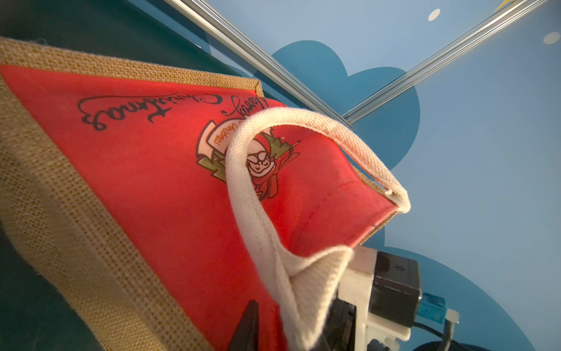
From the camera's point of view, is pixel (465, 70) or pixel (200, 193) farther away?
Pixel (465, 70)
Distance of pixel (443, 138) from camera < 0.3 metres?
No
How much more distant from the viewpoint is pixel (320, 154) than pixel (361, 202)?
Approximately 0.036 metres
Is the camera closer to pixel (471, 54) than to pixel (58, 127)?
No
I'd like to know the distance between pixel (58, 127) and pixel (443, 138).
Approximately 0.749 metres
